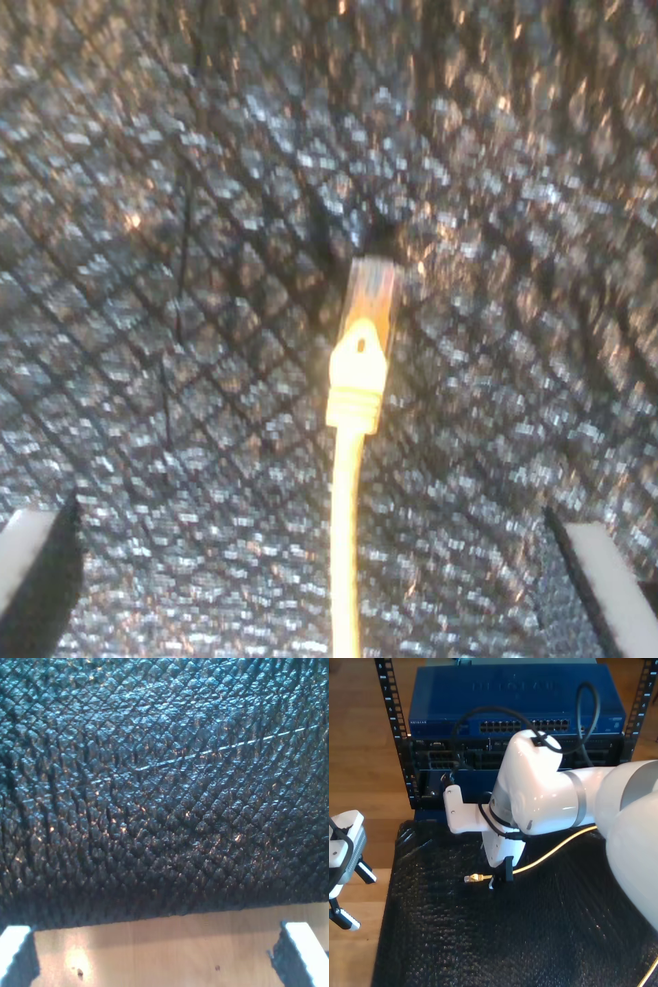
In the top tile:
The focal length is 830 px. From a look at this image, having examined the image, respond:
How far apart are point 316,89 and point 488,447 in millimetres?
89

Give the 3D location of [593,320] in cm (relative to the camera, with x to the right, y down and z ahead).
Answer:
(5.9, -0.2, 19.0)

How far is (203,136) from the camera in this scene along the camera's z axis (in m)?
0.18

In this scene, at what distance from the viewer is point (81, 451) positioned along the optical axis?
0.617 feet

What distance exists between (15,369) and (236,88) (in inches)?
3.06

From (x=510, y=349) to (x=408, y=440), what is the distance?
1.24 inches

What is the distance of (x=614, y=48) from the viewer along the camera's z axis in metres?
0.18

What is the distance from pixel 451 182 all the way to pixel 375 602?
0.327 feet

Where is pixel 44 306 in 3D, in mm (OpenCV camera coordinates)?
(-62, -5, 181)

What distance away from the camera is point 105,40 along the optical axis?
6.72 inches

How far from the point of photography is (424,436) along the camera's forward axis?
19.3 centimetres

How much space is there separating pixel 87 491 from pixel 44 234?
2.30 inches

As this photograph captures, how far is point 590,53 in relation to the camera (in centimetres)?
17.9

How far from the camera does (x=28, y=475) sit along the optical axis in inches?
7.41

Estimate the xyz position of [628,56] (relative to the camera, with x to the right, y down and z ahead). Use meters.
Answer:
(0.064, -0.058, 0.180)

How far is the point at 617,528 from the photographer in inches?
7.87

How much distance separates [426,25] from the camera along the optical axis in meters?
0.17

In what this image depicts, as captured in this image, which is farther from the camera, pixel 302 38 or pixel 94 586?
pixel 94 586

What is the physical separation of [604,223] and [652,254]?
0.01 m
